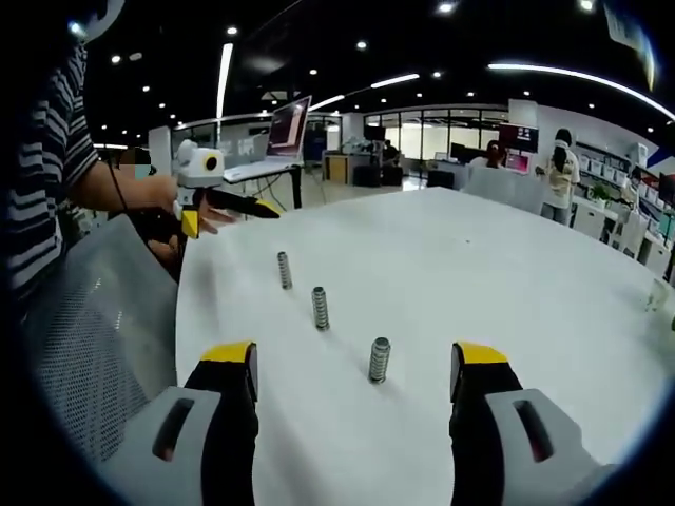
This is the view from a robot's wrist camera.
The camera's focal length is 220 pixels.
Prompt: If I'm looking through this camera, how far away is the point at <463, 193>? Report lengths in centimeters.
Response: 104.9 centimeters

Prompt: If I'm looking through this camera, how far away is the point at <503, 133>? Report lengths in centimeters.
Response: 256.8 centimeters

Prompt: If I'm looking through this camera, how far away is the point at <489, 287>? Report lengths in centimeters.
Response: 30.9 centimeters

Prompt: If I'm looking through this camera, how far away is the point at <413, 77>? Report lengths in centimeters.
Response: 360.4 centimeters

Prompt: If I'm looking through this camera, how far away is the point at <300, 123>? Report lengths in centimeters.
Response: 68.0 centimeters

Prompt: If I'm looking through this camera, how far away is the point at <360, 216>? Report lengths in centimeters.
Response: 65.7 centimeters

